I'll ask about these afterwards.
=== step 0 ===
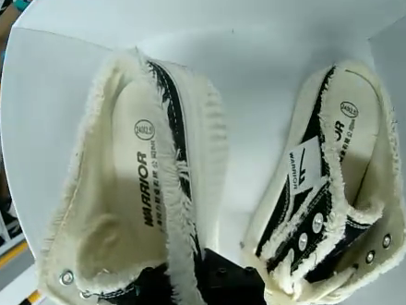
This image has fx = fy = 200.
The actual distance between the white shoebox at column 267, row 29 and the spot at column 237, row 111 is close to 90 millimetres.
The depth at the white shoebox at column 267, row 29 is 155 millimetres.
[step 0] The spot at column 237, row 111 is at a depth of 176 millimetres.
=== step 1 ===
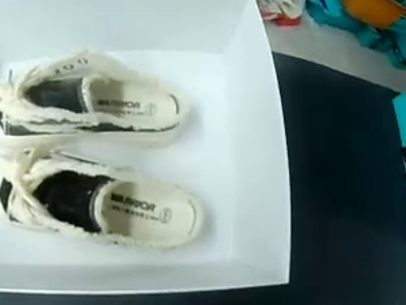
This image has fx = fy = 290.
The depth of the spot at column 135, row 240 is 255 millimetres.
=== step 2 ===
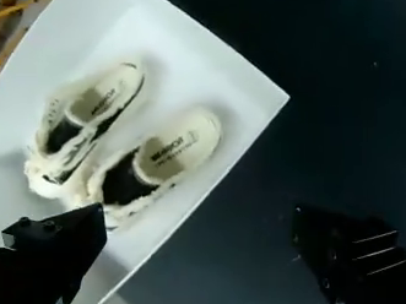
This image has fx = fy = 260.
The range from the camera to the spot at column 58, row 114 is 316 millimetres.
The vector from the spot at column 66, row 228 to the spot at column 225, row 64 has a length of 251 millimetres.
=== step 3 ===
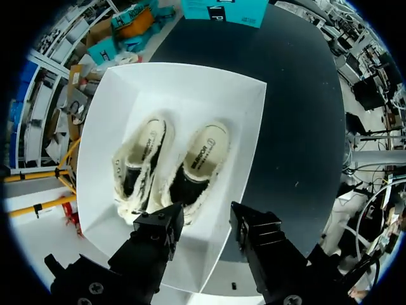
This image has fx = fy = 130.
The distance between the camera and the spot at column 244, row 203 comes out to 288 millimetres.
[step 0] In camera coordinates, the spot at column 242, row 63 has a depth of 168 millimetres.
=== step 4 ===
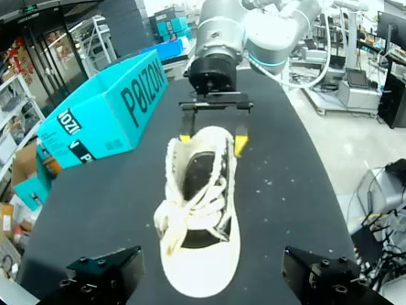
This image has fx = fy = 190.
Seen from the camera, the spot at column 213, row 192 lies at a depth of 195 millimetres.
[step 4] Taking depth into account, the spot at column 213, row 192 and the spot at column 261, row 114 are 296 millimetres apart.
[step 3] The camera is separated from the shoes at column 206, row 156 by 267 millimetres.
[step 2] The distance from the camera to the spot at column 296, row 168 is 351 millimetres.
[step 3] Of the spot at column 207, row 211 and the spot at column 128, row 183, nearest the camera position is the spot at column 128, row 183.
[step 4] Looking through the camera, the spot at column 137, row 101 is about 470 millimetres away.
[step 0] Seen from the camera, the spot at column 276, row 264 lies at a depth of 126 millimetres.
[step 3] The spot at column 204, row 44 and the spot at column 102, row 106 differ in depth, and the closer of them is the spot at column 102, row 106.
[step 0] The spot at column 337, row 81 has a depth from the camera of 123 millimetres.
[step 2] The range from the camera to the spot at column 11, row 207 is 322 millimetres.
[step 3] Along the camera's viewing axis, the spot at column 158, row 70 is 183 millimetres out.
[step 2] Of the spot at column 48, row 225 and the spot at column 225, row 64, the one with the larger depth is the spot at column 225, row 64.
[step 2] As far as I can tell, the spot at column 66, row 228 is 76 millimetres from the camera.
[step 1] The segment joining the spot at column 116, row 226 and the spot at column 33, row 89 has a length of 182 millimetres.
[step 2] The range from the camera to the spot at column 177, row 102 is 365 millimetres.
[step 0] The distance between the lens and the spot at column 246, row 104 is 173 millimetres.
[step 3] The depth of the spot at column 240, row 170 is 203 millimetres.
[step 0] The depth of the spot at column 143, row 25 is 154 millimetres.
